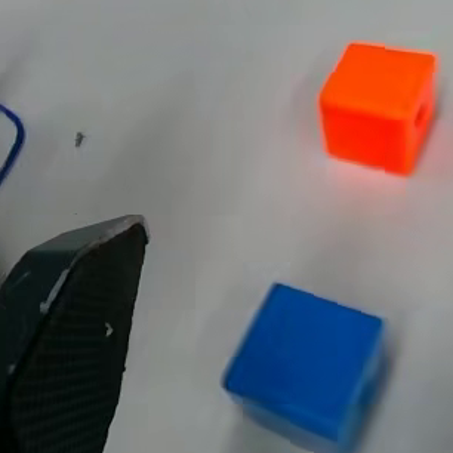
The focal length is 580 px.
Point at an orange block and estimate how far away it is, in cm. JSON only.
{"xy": [376, 98], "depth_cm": 17.5}
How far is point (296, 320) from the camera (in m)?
0.142
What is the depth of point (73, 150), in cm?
22.3
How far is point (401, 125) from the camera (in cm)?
17.3
